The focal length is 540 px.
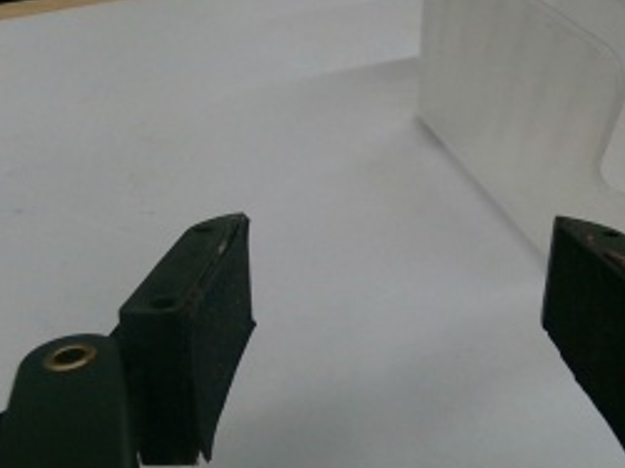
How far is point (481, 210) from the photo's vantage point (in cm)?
23.5

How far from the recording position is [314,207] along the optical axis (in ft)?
0.772

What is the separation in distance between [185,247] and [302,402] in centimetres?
10.5

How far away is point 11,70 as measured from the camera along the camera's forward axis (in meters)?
0.303

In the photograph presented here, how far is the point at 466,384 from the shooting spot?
18.1 centimetres

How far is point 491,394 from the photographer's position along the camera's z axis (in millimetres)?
178

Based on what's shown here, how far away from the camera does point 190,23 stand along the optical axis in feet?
1.123

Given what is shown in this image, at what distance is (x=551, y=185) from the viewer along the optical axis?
19.4 cm

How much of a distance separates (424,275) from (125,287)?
11.4cm

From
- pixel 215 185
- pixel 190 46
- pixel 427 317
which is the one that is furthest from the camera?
pixel 190 46

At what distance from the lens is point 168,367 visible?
0.072 m

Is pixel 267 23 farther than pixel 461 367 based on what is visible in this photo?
Yes

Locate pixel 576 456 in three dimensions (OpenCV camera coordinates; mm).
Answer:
(83, 70, 164)

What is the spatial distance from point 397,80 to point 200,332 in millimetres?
257

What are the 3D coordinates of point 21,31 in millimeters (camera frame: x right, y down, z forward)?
(-174, -122, 331)

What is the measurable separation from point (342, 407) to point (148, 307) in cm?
11.8

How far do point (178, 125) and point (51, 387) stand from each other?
224 millimetres

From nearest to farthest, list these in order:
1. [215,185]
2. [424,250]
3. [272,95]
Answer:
[424,250]
[215,185]
[272,95]

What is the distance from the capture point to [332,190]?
242 millimetres

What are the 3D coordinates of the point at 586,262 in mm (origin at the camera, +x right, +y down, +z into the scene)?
(45, 5, 86)

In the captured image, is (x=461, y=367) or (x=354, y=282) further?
(x=354, y=282)

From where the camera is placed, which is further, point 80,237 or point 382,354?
point 80,237

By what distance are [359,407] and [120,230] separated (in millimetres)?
121
